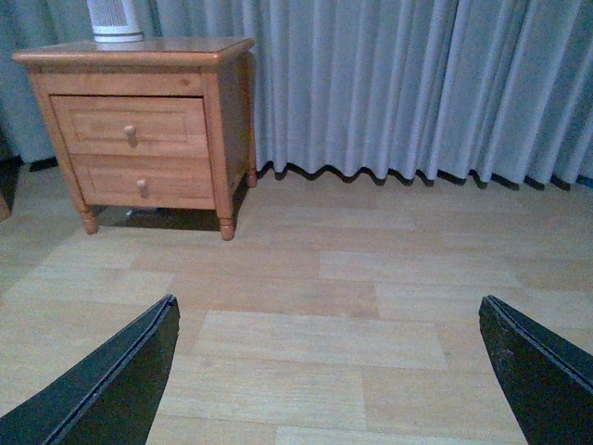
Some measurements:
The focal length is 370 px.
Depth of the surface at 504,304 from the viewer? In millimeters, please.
The surface at 504,304 sits about 93 millimetres away.

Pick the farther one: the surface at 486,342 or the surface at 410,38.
The surface at 410,38.

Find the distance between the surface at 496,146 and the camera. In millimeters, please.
1146 millimetres, roughly.

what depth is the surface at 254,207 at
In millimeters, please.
1261 millimetres.

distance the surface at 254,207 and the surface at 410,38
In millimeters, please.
Somewhere around 693 millimetres.

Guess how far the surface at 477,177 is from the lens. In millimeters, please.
I'd say 1406 millimetres.

